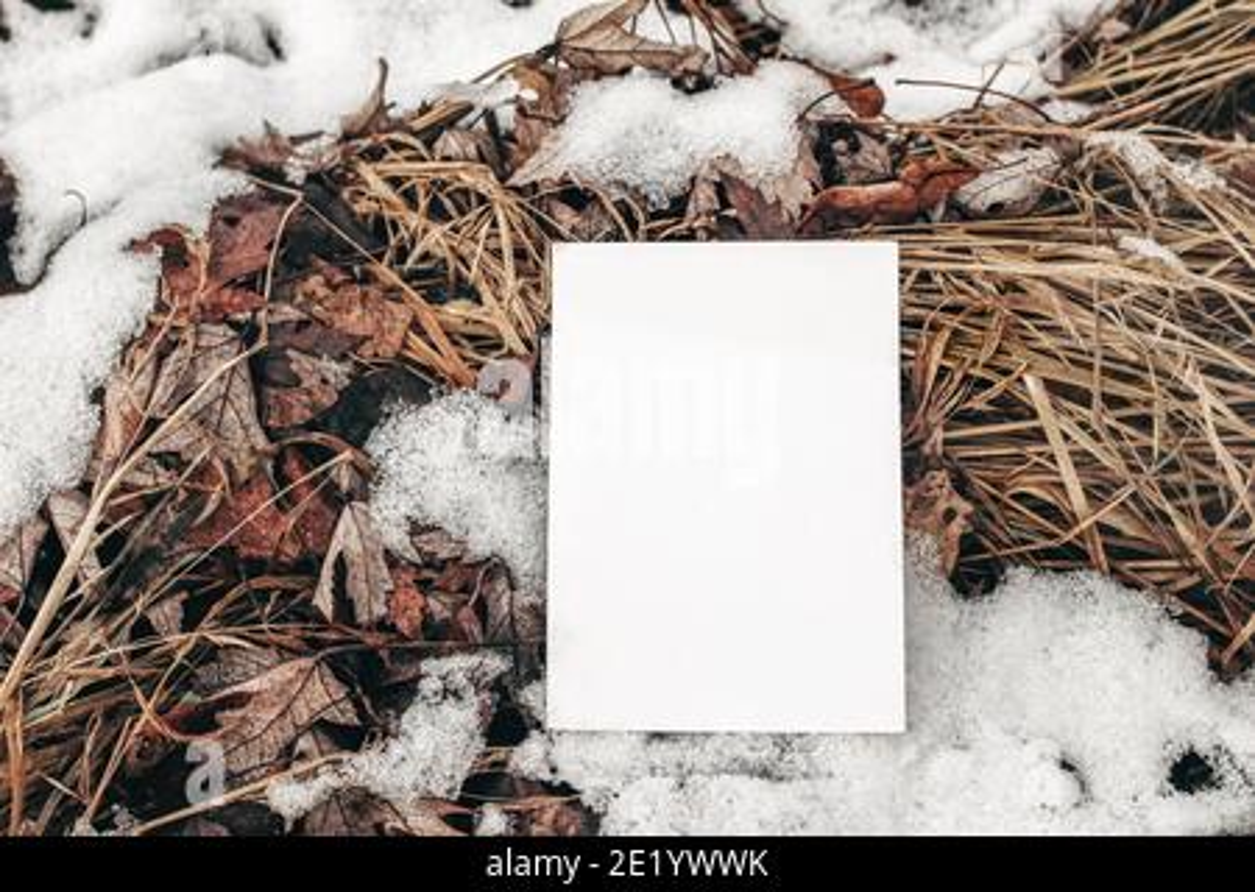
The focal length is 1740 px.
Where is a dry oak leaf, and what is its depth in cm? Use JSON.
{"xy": [893, 196], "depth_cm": 67.0}
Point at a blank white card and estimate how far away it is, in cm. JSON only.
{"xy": [726, 489], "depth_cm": 66.8}
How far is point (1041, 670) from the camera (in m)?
0.662
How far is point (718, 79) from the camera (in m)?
0.686
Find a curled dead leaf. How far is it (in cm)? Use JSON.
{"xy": [269, 714], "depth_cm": 65.9}
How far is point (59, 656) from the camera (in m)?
0.660
